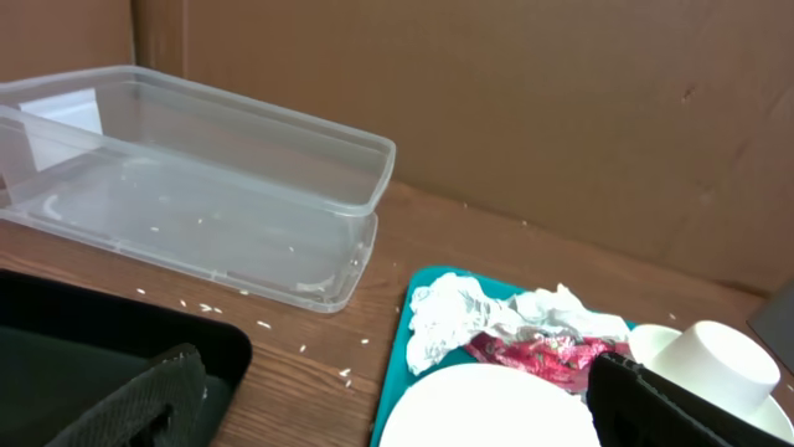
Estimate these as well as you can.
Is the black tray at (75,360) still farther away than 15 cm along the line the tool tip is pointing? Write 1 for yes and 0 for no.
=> 0
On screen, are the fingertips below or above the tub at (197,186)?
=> Below
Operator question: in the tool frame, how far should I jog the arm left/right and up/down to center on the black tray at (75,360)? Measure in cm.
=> Left: 20.2 cm, down: 11.4 cm
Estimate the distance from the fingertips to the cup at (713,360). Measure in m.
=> Roughly 0.303 m
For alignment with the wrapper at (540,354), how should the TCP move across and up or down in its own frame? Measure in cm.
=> Right: 11.7 cm, down: 16.9 cm
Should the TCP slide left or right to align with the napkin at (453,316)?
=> Right
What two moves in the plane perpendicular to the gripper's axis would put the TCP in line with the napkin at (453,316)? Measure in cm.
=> Right: 4.8 cm, down: 15.3 cm
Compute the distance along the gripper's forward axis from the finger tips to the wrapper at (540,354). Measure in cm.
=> Roughly 17.9 cm
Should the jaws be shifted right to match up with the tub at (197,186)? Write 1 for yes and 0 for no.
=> 0
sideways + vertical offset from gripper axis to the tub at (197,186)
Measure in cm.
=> Left: 15.2 cm, down: 3.6 cm
